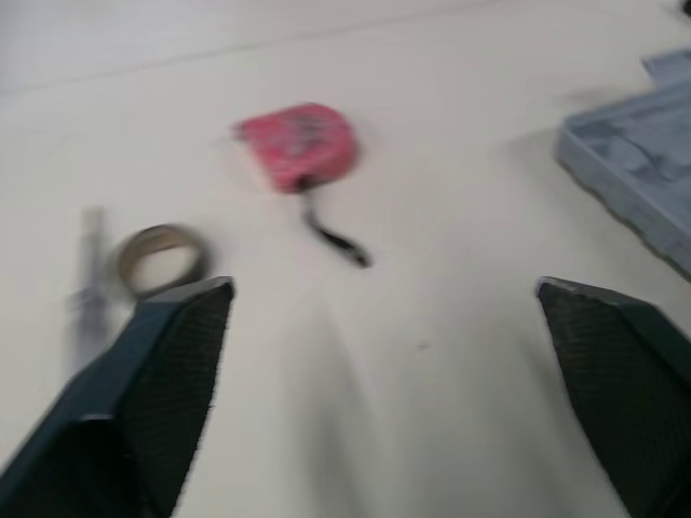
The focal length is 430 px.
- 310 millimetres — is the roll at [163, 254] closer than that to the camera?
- Yep.
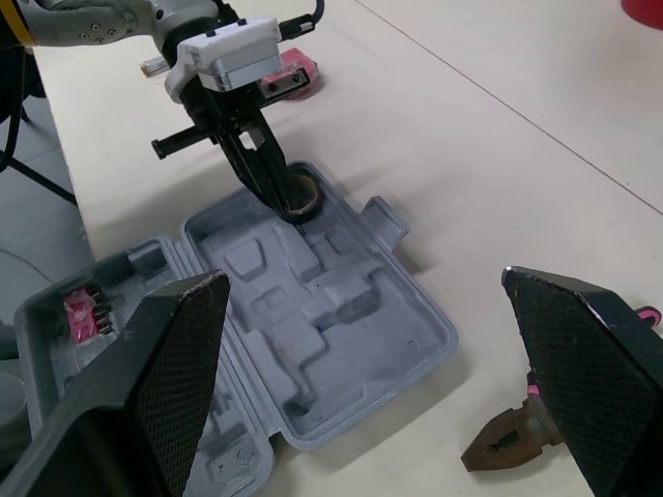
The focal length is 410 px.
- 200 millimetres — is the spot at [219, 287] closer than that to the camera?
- Yep.
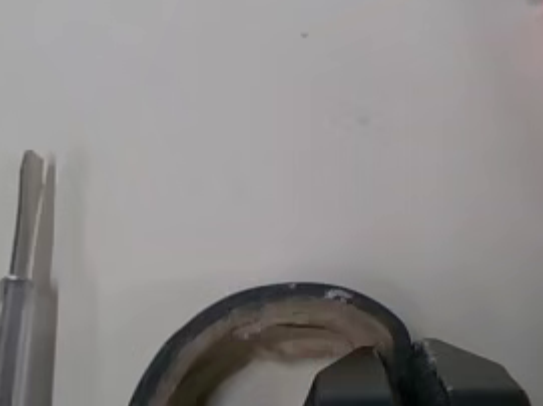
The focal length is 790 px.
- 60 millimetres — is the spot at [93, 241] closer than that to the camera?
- Nope.
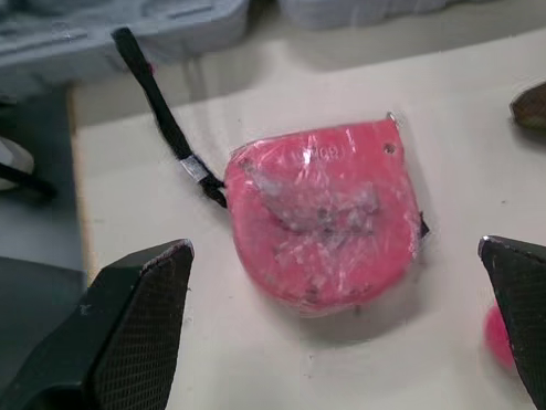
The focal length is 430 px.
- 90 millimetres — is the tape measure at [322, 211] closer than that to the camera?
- Nope.
